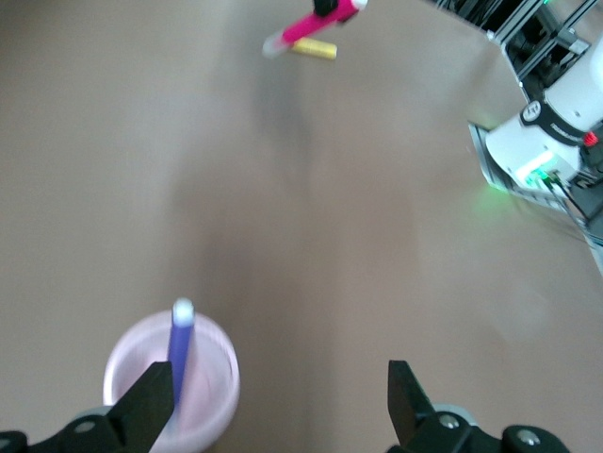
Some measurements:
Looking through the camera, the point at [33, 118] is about 425 mm away.
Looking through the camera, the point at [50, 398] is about 297 mm away.
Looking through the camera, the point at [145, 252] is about 386 mm away.
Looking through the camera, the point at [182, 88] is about 541 mm away.
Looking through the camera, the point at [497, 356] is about 488 mm away.
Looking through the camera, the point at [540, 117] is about 653 mm away.
